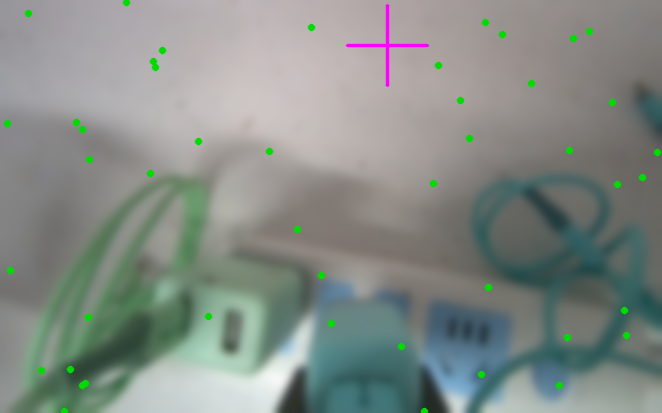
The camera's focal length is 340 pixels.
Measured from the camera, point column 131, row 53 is 21 cm away.
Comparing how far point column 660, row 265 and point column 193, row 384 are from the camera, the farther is point column 193, row 384.
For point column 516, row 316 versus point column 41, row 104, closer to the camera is point column 516, row 316.
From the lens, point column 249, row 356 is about 11 cm away.
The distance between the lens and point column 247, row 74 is 19 cm.
